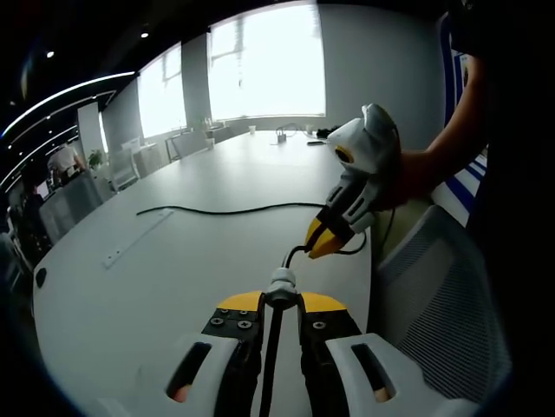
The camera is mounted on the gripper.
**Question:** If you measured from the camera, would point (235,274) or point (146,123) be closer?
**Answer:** point (235,274)

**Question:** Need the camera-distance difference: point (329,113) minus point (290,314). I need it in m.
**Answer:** 1.78

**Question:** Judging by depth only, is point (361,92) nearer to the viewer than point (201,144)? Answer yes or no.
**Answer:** no

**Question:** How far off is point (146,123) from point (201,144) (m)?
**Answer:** 3.64

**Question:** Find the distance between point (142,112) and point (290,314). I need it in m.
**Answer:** 5.31

